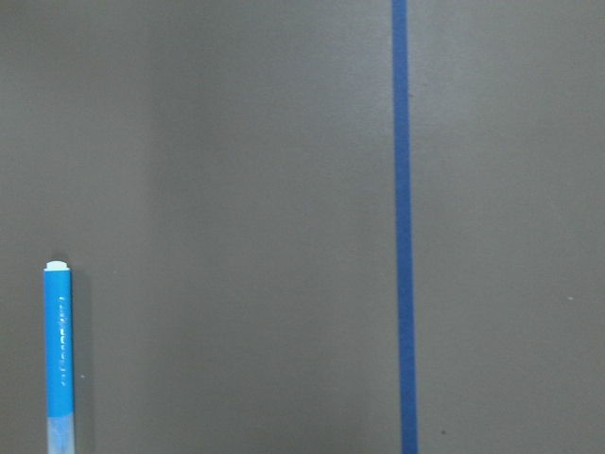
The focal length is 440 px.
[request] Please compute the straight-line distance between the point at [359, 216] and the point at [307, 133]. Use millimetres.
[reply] 66 mm
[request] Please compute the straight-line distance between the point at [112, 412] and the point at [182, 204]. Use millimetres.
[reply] 145 mm
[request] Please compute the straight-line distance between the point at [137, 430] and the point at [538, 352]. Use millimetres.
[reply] 262 mm
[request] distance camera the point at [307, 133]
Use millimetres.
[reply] 297 mm
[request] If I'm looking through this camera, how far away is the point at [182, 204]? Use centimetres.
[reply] 29.8 cm
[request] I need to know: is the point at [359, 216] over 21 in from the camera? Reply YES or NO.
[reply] NO
